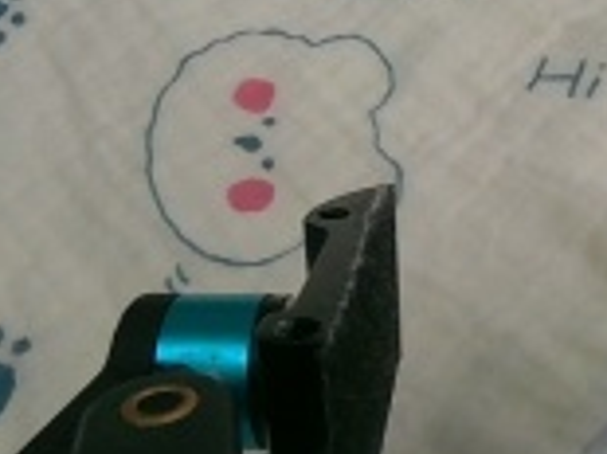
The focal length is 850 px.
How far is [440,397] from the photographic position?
0.428 feet

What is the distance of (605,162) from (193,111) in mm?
80

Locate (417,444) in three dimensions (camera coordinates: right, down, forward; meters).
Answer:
(0.017, 0.033, 0.127)

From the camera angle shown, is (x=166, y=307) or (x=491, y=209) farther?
(x=491, y=209)

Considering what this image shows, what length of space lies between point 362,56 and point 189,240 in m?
0.052

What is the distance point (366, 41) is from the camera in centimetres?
17.7

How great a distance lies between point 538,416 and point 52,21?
0.435 ft

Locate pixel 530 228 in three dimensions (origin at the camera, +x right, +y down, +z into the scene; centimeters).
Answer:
(4.0, 0.0, 14.5)

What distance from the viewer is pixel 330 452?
74 millimetres

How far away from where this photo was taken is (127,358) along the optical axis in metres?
0.080

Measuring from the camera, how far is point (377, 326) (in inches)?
3.63

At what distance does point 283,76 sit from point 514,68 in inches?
1.82

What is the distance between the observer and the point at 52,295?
0.154m

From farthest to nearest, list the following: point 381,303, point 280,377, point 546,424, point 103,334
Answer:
1. point 103,334
2. point 546,424
3. point 381,303
4. point 280,377

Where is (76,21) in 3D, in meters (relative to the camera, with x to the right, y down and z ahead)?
(-0.047, -0.044, 0.193)

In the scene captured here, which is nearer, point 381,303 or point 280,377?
point 280,377

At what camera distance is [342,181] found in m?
0.157

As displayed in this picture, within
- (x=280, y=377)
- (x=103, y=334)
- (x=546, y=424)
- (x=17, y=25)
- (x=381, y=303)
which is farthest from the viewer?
(x=17, y=25)

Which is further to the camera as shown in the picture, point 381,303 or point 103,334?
point 103,334

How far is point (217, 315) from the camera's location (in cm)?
8.2

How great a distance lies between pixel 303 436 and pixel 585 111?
0.352 ft

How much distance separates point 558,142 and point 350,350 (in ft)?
0.296

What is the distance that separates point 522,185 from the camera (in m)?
0.150
